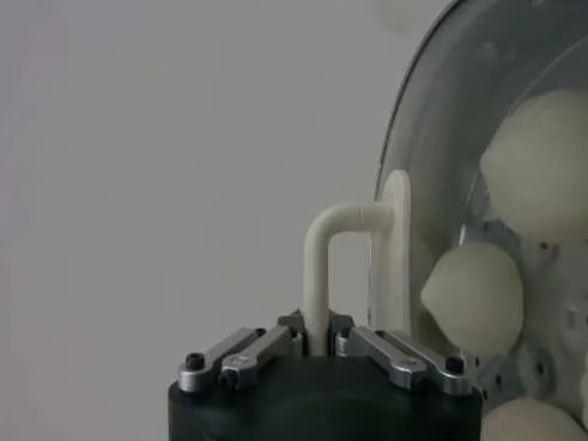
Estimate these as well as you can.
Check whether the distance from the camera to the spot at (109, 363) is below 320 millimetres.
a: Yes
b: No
b
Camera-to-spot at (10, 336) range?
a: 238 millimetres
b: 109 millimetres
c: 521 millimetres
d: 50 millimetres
c
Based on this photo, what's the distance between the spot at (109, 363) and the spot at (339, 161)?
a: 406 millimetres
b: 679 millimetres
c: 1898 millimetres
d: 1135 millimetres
a
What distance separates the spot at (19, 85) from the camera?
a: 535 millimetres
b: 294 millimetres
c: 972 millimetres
a
